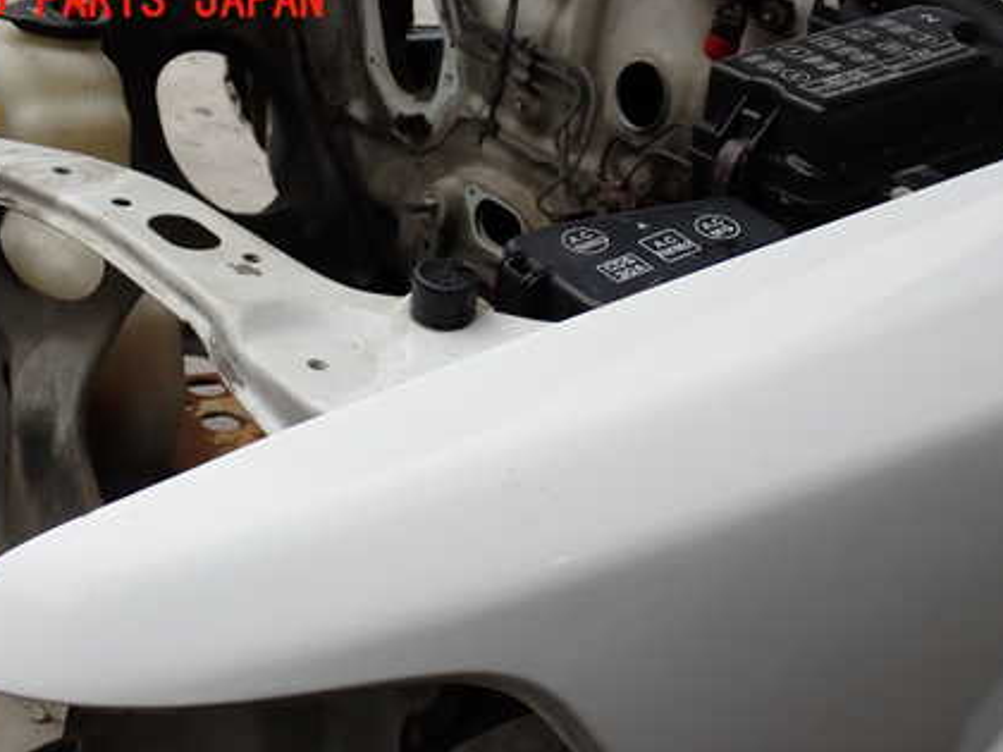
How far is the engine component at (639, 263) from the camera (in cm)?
97.9
